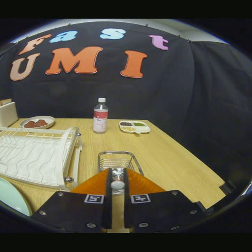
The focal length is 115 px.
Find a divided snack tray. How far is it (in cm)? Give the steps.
Position in the image: (134, 127)
Endpoints: (119, 126), (150, 128)
Size in the image = √((150 − 119)² + (128 − 126)²) = 31 px
True size ≈ 15.6 cm
Depth = focal length × true size ÷ size in the image = 115 × 15.6 ÷ 31 = 57.9 cm
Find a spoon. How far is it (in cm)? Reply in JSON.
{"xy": [117, 183], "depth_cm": 10.5}
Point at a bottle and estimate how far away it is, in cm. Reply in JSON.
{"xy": [100, 115], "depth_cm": 45.0}
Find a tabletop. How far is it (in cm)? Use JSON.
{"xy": [167, 157], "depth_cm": 35.2}
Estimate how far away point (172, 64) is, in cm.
62.5
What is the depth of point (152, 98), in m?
0.73
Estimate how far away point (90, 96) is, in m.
0.68
